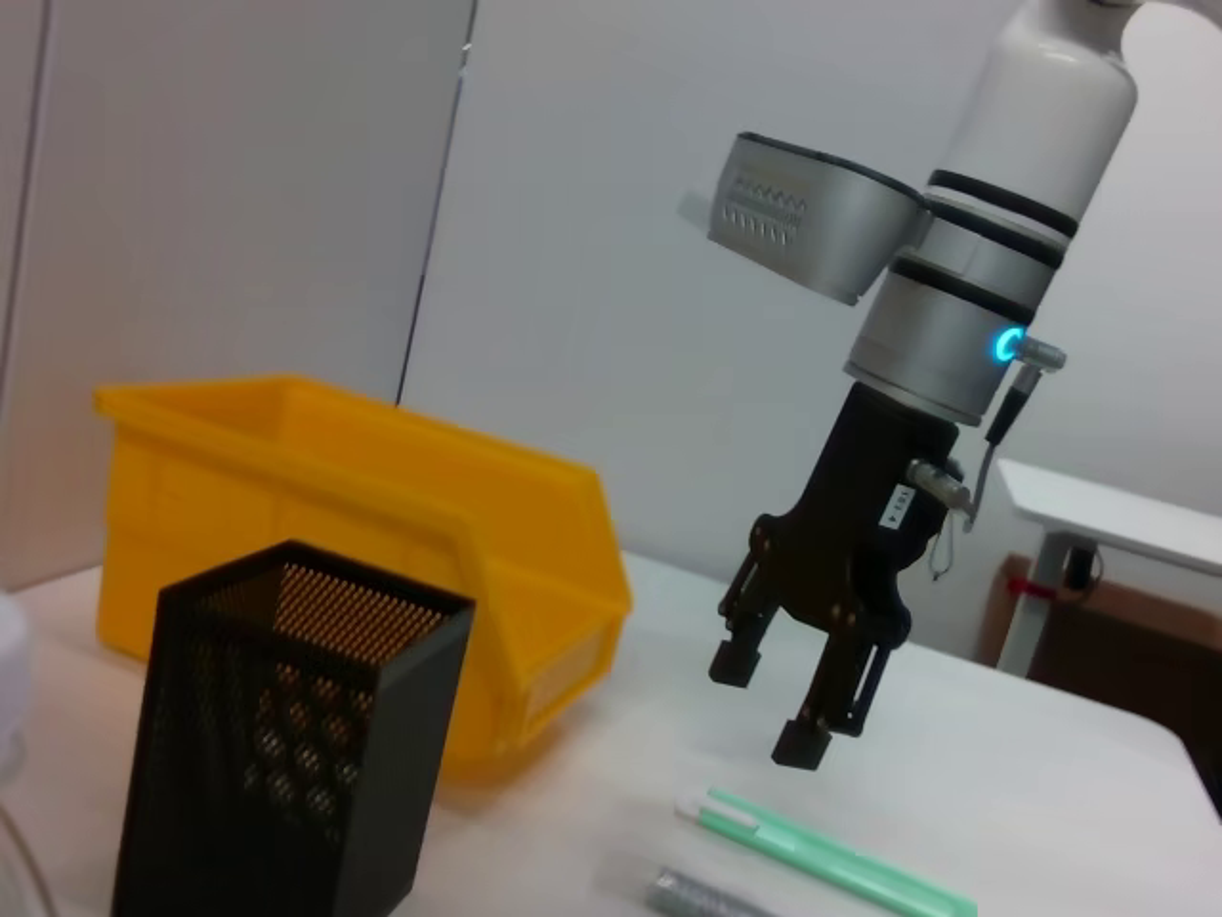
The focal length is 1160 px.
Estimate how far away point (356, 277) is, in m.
0.837
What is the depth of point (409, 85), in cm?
83.4
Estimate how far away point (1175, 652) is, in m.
2.336
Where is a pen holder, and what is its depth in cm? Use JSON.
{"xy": [302, 682], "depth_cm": 32.4}
